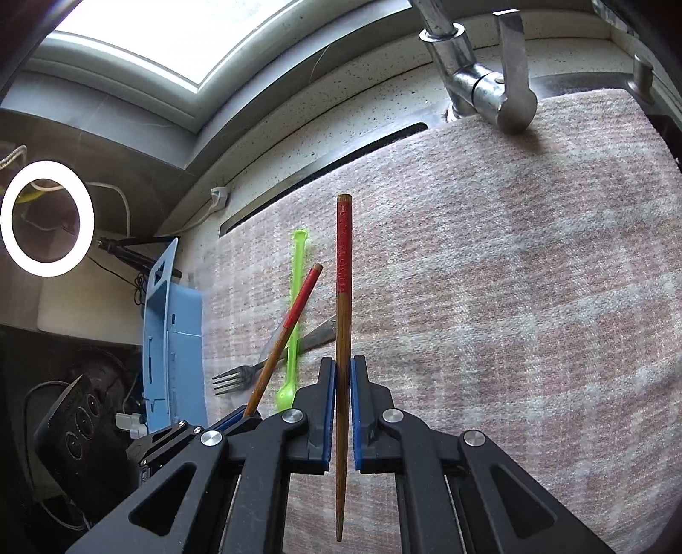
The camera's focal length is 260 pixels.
**nearer the camera? pixel 292,347 or pixel 505,312
[A] pixel 292,347
[B] pixel 505,312**
B

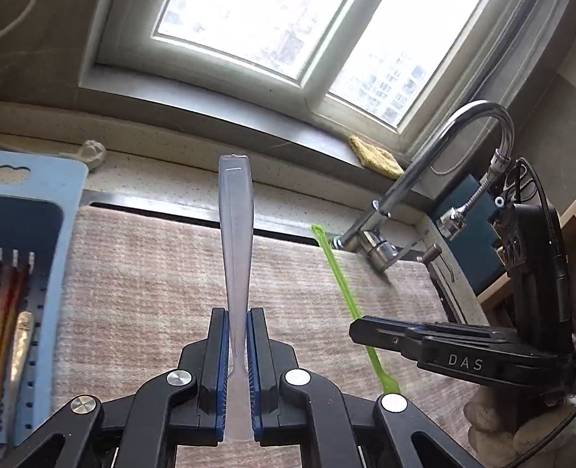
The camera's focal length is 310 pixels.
**nearer the camera? pixel 115,129 or pixel 335,77
[A] pixel 335,77
[B] pixel 115,129**
B

